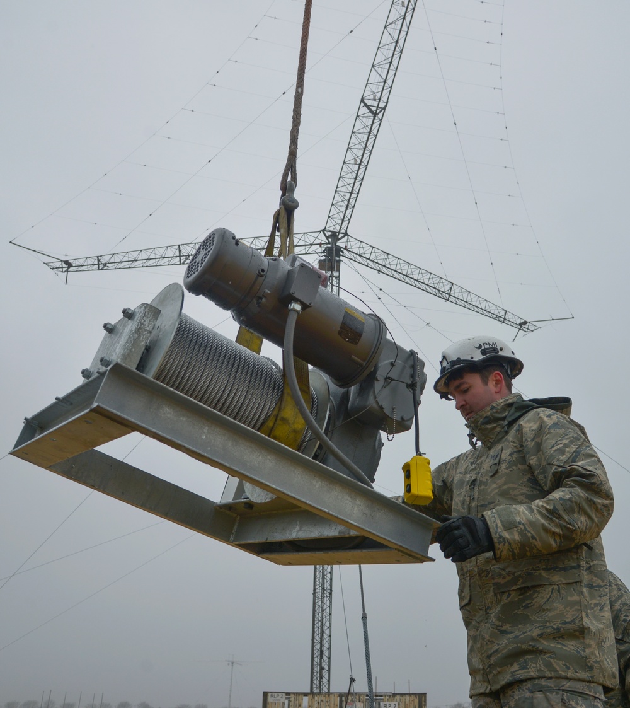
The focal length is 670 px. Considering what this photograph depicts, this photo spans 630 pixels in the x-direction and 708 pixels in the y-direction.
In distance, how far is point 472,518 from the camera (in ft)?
8.30

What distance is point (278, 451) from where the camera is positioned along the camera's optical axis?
2.55 metres

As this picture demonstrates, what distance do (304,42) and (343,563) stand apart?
2.69 metres

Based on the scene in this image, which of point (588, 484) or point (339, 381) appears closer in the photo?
point (588, 484)

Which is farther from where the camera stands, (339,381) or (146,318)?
(339,381)

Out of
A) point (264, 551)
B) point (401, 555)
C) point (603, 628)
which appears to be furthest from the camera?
point (264, 551)

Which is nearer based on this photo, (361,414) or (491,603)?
(491,603)

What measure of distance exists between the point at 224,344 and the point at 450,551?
1321 mm

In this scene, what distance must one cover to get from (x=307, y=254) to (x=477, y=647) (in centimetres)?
2401

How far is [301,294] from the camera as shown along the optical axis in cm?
303

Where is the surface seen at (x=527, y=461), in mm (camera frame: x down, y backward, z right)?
(459, -2854, 912)

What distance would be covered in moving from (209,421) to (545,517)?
1.30m

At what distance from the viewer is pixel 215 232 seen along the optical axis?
302cm

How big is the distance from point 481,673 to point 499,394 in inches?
50.6

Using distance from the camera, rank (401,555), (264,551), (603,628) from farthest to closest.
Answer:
(264,551) > (401,555) > (603,628)

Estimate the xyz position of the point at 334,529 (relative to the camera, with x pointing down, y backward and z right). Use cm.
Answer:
(83, -315, 9)

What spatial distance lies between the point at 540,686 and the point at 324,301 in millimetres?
1803

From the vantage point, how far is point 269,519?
3.52 m

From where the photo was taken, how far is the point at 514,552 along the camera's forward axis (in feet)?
8.11

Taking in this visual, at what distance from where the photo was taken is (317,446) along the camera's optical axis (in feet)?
10.7

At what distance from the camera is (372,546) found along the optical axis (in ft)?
10.5

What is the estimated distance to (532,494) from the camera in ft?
9.24

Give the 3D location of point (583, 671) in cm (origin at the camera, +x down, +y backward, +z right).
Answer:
(113, -237, 96)
